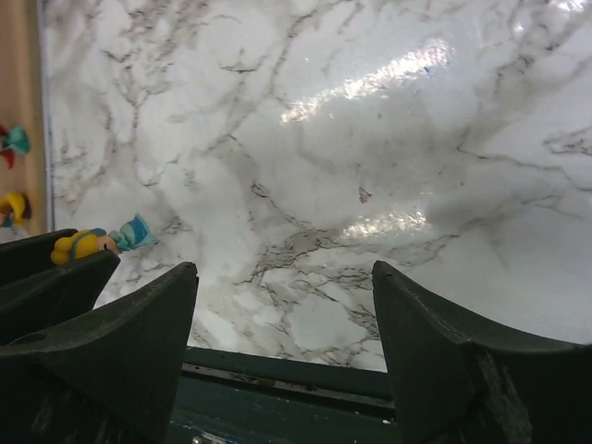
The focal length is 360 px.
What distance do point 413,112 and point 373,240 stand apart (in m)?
0.067

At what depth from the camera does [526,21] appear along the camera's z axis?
0.423 ft

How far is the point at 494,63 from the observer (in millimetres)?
138

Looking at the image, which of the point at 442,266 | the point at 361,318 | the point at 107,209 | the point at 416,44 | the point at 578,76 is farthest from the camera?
the point at 107,209

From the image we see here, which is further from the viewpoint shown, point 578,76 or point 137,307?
point 578,76

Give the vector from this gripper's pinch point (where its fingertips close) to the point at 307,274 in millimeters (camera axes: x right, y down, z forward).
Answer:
(12, 11, 75)

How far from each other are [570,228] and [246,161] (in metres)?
0.165

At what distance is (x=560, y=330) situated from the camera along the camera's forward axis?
156mm

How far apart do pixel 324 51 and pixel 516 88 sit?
3.36 inches

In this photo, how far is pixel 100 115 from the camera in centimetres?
28.8

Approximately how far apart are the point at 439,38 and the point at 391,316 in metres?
0.112

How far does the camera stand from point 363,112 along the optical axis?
17.2cm

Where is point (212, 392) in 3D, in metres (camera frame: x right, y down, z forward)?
(-0.081, 0.158, 0.338)

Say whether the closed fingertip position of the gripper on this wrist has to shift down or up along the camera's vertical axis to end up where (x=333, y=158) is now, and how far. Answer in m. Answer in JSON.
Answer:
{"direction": "up", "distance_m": 0.054}

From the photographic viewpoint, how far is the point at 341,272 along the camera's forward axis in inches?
8.23

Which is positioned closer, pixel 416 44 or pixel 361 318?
pixel 416 44

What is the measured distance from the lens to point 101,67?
0.267 meters

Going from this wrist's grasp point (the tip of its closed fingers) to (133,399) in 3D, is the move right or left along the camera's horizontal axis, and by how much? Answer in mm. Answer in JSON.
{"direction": "left", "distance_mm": 36}

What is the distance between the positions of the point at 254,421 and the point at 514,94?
307 millimetres

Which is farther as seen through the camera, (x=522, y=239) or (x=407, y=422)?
(x=522, y=239)

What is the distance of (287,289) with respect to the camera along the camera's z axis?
0.238m

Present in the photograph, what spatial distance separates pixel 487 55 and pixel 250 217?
6.07 inches

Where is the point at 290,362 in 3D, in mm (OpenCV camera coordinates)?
(-6, 101, 264)

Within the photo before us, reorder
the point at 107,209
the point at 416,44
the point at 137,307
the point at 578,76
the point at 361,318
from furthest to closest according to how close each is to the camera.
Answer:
the point at 107,209
the point at 361,318
the point at 416,44
the point at 578,76
the point at 137,307

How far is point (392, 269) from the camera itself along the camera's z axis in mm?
132

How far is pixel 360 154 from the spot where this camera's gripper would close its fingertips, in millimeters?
72

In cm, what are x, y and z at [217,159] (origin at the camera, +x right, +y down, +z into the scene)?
(-5.2, -4.1, 23.3)
